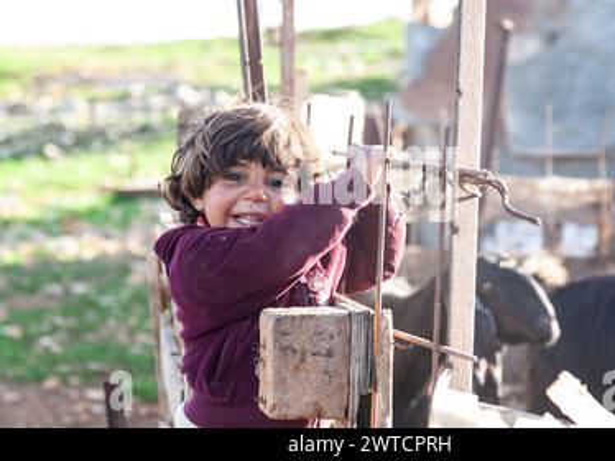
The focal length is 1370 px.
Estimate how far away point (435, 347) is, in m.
2.951
